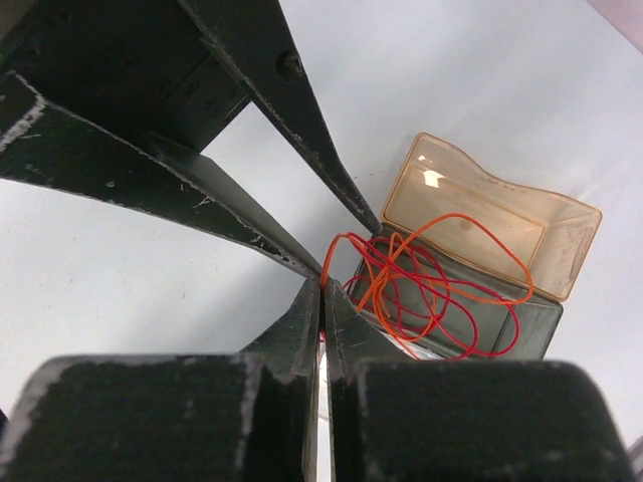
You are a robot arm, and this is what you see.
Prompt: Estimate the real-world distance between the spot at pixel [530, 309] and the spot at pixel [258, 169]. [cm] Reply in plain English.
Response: The direct distance between the spot at pixel [530, 309] and the spot at pixel [258, 169] works out to 28.4 cm.

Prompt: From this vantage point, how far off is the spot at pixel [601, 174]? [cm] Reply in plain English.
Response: Relative to the camera, the spot at pixel [601, 174] sits at a depth of 37.5 cm.

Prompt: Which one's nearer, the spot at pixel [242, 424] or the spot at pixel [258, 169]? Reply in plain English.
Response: Of the spot at pixel [258, 169] and the spot at pixel [242, 424], the one nearer the lens is the spot at pixel [242, 424].

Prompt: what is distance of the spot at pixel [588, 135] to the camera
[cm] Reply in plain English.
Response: The z-distance from the camera to the spot at pixel [588, 135] is 37.8 cm.

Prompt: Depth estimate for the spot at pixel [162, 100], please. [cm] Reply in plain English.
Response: The estimated depth of the spot at pixel [162, 100] from the camera is 11.9 cm.

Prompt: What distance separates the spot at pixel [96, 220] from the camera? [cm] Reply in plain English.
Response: From the viewpoint of this photo, the spot at pixel [96, 220] is 39.2 cm away.

